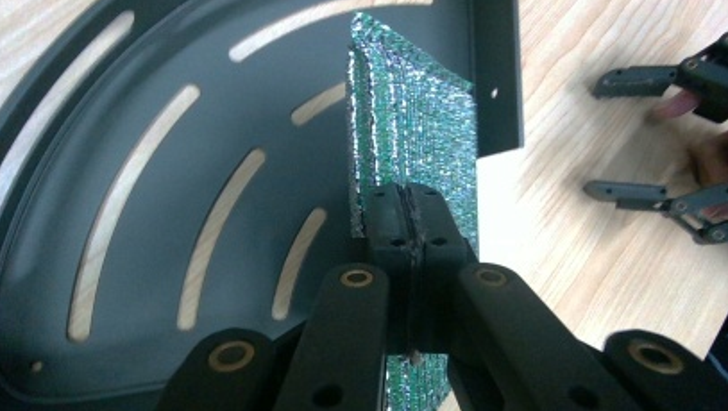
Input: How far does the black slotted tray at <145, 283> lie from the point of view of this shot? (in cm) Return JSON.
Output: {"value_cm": 16.6}
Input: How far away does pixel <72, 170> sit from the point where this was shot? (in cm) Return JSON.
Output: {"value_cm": 15.7}
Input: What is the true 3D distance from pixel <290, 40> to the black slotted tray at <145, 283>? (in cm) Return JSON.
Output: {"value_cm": 13.1}
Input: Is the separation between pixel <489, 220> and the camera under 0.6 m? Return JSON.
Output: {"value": true}
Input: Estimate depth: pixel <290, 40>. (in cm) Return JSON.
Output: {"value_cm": 19.0}
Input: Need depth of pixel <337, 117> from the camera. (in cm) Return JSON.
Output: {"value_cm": 19.7}
